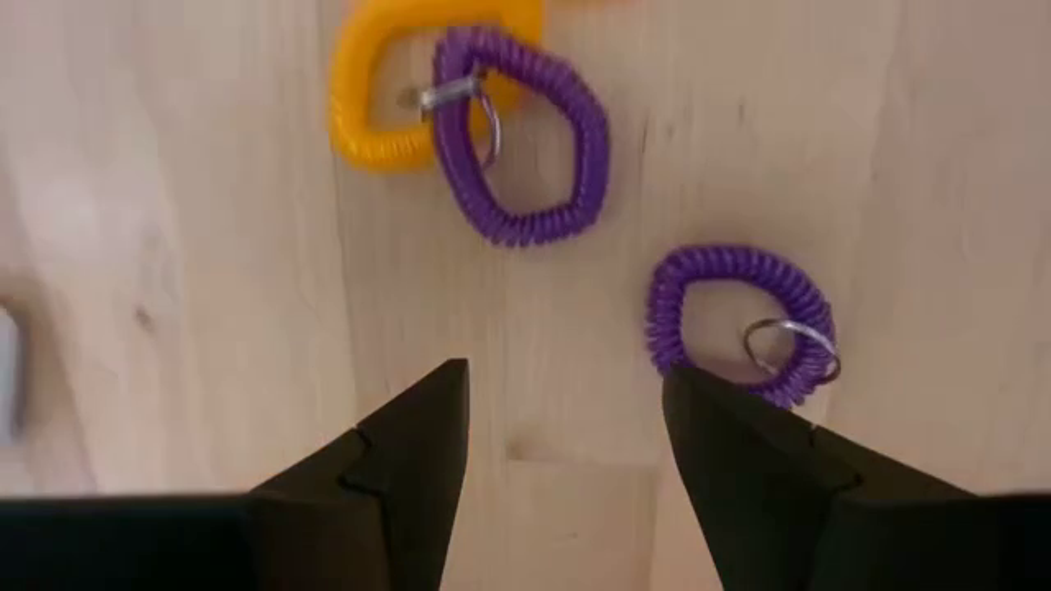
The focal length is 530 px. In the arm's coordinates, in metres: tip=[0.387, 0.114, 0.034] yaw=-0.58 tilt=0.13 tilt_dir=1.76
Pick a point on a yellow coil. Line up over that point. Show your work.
Yellow coil: pixel (378, 148)
Going straight down, the gripper lands at: (574, 317)
Error right in the picture ≈ -0.051 m
Error up in the picture ≈ 0.047 m
Picture right, in the arm's axes = (cos(yaw), sin(yaw)) = (cos(-0.58), sin(-0.58)) = (0.836, -0.548)
Picture up, in the arm's axes = (-sin(yaw), cos(yaw)) = (0.548, 0.836)
Move = error right × picture right + error up × picture up = -0.051 × (0.836, -0.548) + 0.047 × (0.548, 0.836) = (-0.017, 0.067) m
Target = tip + move = (0.387, 0.114) + (-0.017, 0.067) = (0.370, 0.181) m
Length of the move = √((-0.017)² + 0.067²) = 0.069 m
Lined up already (within 0.02 m)? 0.069 ≥ 0.02, so no
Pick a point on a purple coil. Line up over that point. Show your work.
Purple coil: pixel (477, 48)
Going straight down, the gripper lands at: (574, 317)
Error right in the picture ≈ -0.023 m
Error up in the picture ≈ 0.068 m
Picture right, in the arm's axes = (cos(yaw), sin(yaw)) = (cos(-0.58), sin(-0.58)) = (0.836, -0.548)
Picture up, in the arm's axes = (-sin(yaw), cos(yaw)) = (0.548, 0.836)
Move = error right × picture right + error up × picture up = -0.023 × (0.836, -0.548) + 0.068 × (0.548, 0.836) = (0.018, 0.069) m
Target = tip + move = (0.387, 0.114) + (0.018, 0.069) = (0.405, 0.183) m
Length of the move = √(0.018² + 0.069²) = 0.071 m
Lined up already (within 0.02 m)? 0.071 ≥ 0.02, so no
